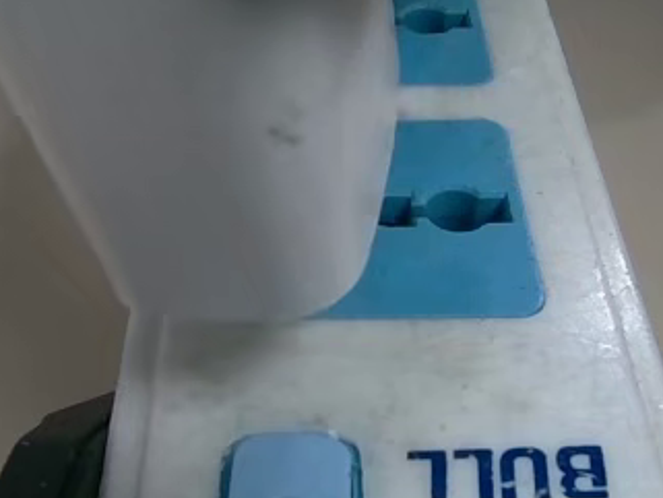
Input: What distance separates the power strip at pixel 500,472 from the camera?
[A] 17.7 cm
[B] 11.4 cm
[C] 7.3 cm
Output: C
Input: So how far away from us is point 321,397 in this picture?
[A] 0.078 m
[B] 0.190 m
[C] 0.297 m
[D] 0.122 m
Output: A
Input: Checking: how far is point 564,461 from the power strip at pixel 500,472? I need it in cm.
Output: 0.6 cm.
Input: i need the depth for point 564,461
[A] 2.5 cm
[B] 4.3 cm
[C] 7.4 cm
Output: C
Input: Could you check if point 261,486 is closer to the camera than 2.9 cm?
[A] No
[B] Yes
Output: A
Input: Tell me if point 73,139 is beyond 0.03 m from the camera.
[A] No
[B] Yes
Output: B
